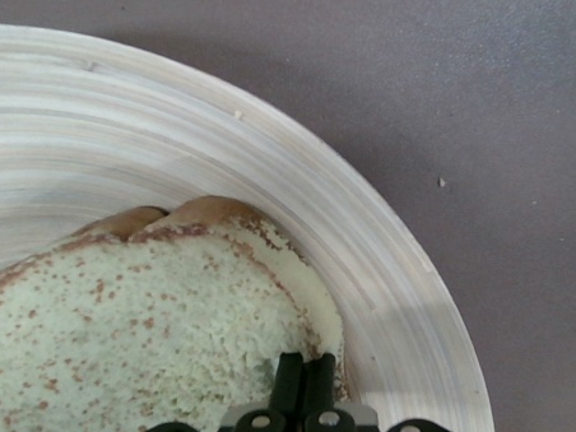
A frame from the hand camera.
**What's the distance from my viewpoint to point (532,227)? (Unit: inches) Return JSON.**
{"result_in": 7.0}

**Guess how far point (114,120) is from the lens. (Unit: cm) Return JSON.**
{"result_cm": 14.9}

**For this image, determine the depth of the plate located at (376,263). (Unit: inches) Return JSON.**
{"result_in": 5.8}

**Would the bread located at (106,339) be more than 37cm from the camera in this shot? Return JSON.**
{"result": false}

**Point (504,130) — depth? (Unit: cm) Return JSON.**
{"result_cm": 17.3}

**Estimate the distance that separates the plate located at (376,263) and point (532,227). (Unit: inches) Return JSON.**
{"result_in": 2.9}

